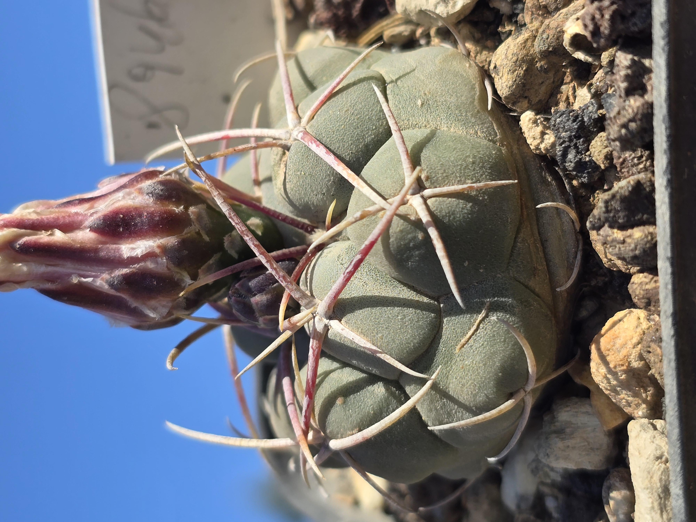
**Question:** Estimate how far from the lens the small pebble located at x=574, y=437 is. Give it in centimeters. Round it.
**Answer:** 9cm or so.

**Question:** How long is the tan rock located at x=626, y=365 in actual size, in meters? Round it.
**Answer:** Estimated 0.01m.

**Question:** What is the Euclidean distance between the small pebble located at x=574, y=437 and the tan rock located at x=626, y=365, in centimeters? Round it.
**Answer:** 2cm or so.

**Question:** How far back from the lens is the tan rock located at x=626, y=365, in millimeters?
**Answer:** I'd estimate 80mm.

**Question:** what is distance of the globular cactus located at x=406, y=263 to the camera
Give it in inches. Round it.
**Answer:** I'd estimate 3in.

